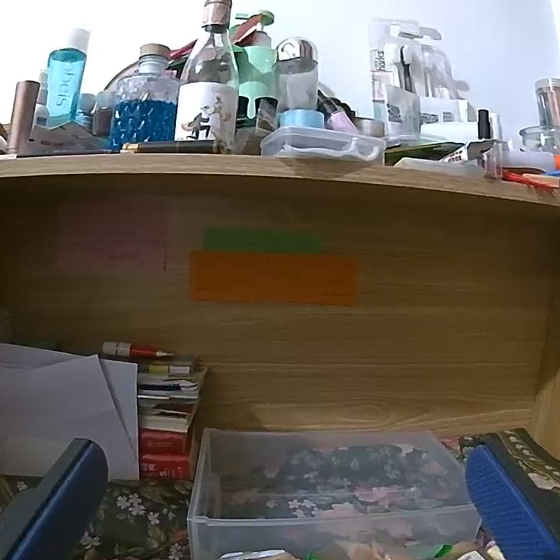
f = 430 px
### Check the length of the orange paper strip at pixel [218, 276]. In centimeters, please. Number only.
20.7

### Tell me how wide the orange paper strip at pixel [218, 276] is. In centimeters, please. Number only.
5.8

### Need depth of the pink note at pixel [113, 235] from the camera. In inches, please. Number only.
19.4

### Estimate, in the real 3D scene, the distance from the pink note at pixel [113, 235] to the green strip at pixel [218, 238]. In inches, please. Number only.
5.2

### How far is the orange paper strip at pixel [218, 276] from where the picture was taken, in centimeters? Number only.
51.9

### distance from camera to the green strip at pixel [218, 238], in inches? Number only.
20.0

